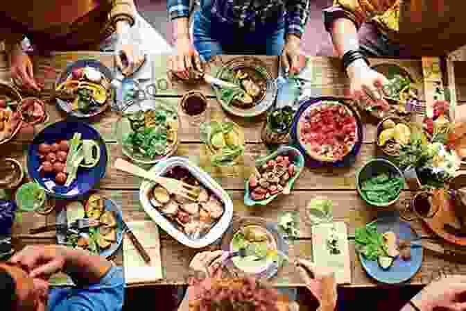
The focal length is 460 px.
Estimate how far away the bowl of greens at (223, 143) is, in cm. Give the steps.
Endpoints: (221, 120), (221, 166)
Physical size ≈ 16.6 cm
Size in pixels = 166 − 120 = 46 px
Depth = focal length × physical size / size in pixels = 460 × 16.6 / 46 = 166.0 cm
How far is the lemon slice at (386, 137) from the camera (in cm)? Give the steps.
Endpoints: (377, 142), (394, 129)
Physical size ≈ 7.7 cm
Size in pixels = √((394 − 377)² + (142 − 129)²) = 21 px
Depth = focal length × physical size / size in pixels = 460 × 7.7 / 21 = 168.7 cm
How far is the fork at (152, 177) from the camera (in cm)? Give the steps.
Endpoints: (114, 163), (197, 195)
Physical size ≈ 30.8 cm
Size in pixels = √((197 − 114)² + (195 − 163)²) = 89 px
Depth = focal length × physical size / size in pixels = 460 × 30.8 / 89 = 159.2 cm
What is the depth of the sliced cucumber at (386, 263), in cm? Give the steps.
Endpoints: (377, 261), (393, 261)
Physical size ≈ 5.7 cm
Size in pixels = 393 − 377 = 16 px
Depth = focal length × physical size / size in pixels = 460 × 5.7 / 16 = 163.9 cm
